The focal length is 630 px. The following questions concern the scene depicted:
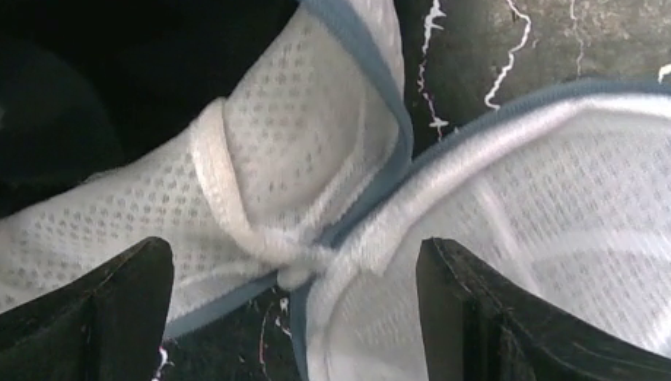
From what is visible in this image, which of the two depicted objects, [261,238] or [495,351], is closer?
[495,351]

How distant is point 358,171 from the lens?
165 millimetres

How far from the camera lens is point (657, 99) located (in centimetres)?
15.9

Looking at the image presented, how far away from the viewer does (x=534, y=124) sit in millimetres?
164

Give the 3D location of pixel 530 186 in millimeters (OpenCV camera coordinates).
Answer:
(51, -1, 165)

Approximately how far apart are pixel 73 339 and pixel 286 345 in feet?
0.474

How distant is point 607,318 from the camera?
6.46 inches

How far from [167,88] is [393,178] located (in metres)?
0.076

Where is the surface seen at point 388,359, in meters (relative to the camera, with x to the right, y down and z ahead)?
(0.015, 0.048, 0.182)

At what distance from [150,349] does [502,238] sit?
94mm

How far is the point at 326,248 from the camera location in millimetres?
172

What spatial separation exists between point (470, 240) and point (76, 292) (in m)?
0.104

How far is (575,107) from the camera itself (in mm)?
162

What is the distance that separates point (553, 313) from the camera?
9.7 cm

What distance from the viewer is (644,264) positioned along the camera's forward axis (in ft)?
0.528

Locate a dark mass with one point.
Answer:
(0,40)

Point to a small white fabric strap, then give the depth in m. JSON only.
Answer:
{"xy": [234, 186], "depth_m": 0.156}

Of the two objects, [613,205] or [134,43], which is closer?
[613,205]

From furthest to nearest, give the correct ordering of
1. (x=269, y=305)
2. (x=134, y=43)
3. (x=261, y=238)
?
(x=269, y=305) → (x=134, y=43) → (x=261, y=238)
